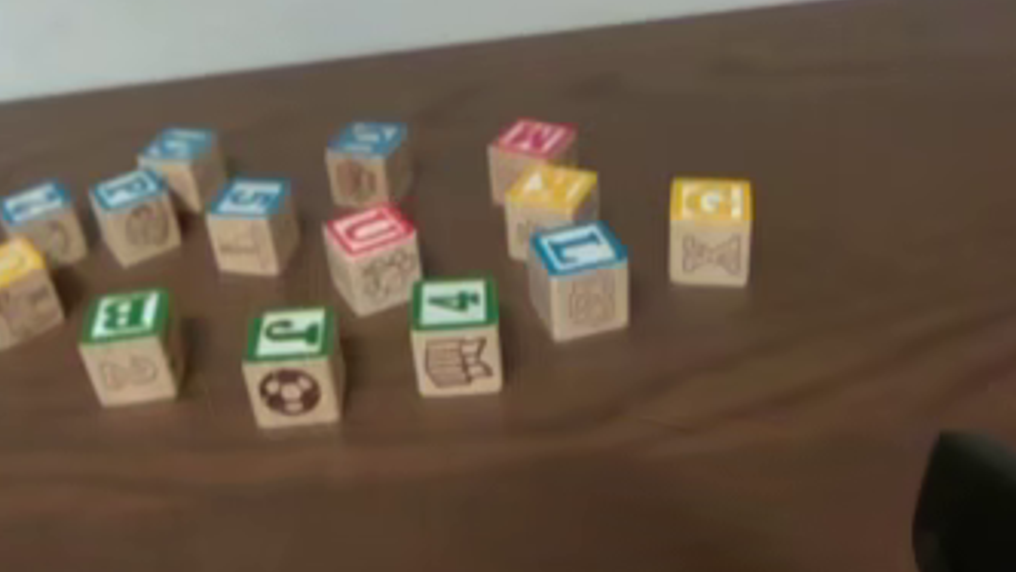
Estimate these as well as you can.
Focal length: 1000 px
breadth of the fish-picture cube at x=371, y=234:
35 mm
